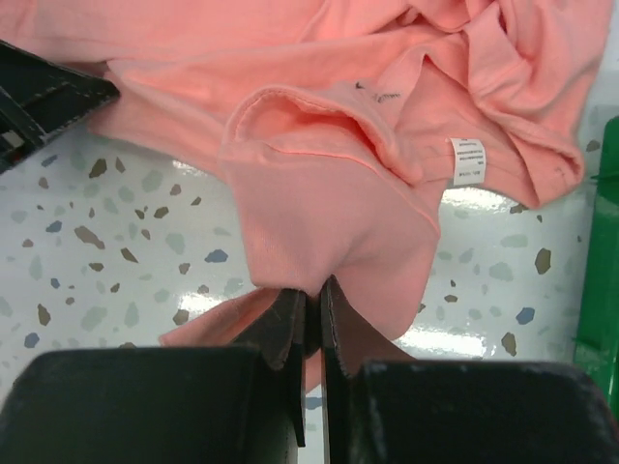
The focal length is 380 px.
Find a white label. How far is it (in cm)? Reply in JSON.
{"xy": [469, 171], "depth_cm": 28.5}
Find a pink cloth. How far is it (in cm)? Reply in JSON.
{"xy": [323, 106], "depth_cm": 20.5}
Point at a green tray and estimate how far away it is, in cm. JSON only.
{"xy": [596, 355], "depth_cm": 25.9}
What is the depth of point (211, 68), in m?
0.27
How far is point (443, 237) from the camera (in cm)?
30.5
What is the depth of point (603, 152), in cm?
28.8
